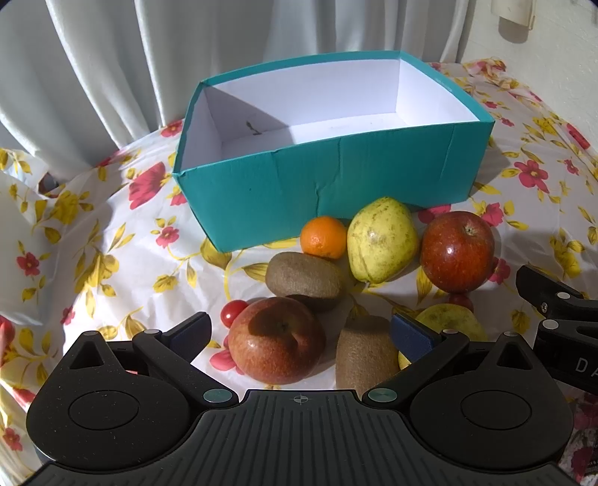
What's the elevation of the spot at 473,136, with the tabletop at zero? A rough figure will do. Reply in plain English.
It's 92mm up.
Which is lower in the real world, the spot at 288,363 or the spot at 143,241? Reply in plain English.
It's the spot at 143,241.
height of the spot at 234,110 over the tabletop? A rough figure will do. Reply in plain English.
Its height is 46mm.
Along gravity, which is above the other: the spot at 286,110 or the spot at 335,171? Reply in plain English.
It's the spot at 335,171.
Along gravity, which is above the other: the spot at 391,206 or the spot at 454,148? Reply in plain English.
The spot at 454,148 is higher.
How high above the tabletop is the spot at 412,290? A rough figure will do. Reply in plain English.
Its height is 0mm.
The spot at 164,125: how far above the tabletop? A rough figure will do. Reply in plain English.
Its height is 18mm.
